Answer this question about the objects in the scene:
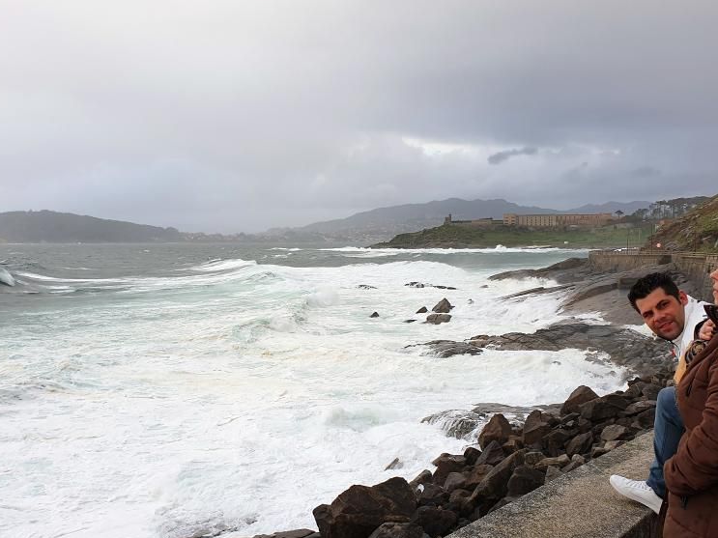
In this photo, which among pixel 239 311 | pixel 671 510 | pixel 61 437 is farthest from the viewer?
pixel 239 311

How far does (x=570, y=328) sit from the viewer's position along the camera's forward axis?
15.0m

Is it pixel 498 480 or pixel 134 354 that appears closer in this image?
pixel 498 480

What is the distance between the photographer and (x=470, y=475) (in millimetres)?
5731

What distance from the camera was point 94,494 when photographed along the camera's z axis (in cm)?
649

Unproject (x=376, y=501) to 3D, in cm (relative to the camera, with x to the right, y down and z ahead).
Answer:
(13, 186, 448)

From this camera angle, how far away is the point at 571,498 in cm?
358

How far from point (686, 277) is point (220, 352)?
16.9 metres

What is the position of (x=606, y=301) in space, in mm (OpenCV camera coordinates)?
(7737, 1039, 17958)

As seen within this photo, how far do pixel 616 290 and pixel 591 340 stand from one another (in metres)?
5.66

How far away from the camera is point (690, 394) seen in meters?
2.13

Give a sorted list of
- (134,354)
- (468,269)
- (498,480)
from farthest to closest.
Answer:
1. (468,269)
2. (134,354)
3. (498,480)

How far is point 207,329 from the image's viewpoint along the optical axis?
17.7 meters

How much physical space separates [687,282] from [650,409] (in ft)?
54.3

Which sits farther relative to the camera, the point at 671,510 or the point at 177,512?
the point at 177,512

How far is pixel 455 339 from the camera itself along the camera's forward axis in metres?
16.0

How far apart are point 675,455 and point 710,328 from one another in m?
0.68

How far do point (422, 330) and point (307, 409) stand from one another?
9.07 metres

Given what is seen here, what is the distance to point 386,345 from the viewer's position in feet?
50.1

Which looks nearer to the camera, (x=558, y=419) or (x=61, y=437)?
(x=558, y=419)

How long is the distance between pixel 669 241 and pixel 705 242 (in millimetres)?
8432

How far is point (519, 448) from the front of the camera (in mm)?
6211

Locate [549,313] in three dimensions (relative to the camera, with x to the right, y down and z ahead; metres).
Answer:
(6.36, 1.50, 19.12)
